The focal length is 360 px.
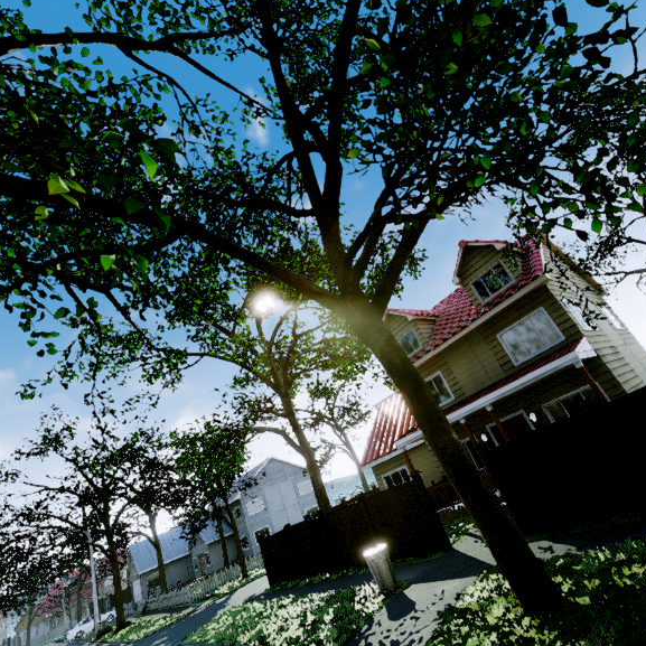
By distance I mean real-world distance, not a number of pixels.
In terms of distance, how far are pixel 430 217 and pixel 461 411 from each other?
8.40 m

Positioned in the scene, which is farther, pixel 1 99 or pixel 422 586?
pixel 1 99

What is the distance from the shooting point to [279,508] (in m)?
42.0

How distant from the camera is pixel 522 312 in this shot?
519 inches

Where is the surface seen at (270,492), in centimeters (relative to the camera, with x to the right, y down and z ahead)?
(-609, 1995, 4248)

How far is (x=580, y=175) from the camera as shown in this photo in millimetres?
3872

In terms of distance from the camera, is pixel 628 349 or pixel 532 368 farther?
pixel 628 349

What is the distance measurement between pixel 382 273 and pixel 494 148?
8.07 meters

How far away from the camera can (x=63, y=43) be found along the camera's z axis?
9.95 m

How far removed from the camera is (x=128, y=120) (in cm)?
172

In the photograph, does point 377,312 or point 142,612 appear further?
point 142,612

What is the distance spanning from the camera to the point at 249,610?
45.7ft

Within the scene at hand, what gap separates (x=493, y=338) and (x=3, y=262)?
47.2 ft

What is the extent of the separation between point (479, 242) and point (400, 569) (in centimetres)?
1188

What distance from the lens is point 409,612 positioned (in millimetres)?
7225

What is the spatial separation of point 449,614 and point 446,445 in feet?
10.3

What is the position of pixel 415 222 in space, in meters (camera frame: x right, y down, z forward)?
(1.27, -1.36, 4.81)

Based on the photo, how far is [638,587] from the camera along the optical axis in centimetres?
463

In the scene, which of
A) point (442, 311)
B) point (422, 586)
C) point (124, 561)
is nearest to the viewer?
point (422, 586)

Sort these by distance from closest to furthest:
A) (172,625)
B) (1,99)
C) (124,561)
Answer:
(1,99) < (172,625) < (124,561)

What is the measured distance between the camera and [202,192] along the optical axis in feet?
29.9

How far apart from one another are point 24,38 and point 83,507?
46.4 meters

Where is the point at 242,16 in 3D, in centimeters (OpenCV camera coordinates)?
(-260, -1003, 1189)
